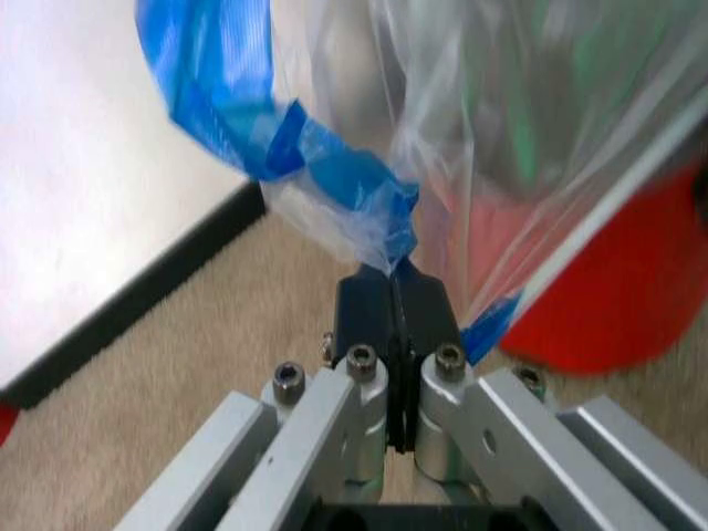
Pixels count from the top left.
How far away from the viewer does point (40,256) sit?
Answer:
46.7 cm.
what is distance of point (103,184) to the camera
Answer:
44.7 cm.
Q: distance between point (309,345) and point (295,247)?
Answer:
12.2 cm.
